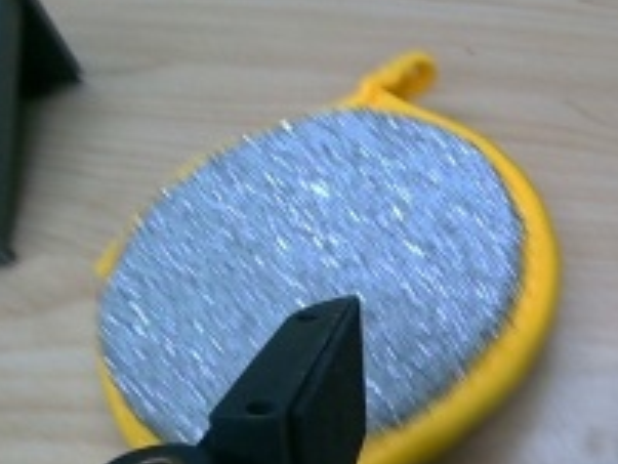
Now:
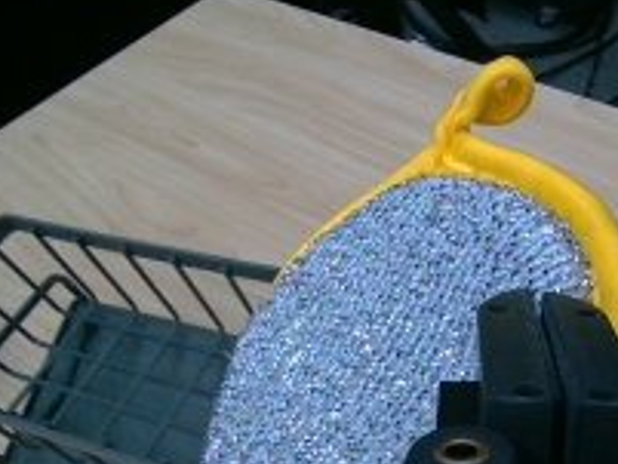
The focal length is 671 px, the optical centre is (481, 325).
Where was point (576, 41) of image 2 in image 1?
out of view
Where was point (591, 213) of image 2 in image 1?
moved
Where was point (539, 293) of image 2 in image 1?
moved
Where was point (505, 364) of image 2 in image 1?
on the gripper
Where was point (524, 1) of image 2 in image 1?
out of view
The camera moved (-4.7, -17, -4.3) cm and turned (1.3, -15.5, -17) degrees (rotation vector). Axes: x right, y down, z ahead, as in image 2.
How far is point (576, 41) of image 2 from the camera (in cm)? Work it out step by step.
In image 1: out of view, so can't triangulate
Estimated depth ≈ 159.0 cm
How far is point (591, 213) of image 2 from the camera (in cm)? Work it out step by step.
In image 1: it moved, so can't triangulate
Estimated depth ≈ 14.3 cm
